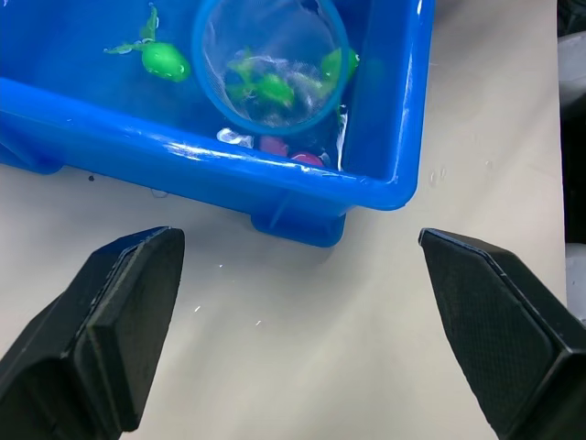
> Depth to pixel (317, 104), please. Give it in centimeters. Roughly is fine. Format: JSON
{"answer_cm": 17}
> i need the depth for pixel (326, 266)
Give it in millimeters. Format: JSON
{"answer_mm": 174}
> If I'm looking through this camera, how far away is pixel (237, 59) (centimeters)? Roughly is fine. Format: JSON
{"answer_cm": 17}
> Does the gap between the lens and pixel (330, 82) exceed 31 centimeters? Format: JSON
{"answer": false}
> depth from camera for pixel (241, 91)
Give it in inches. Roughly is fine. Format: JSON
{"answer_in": 7}
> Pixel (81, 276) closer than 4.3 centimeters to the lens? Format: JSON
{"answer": false}
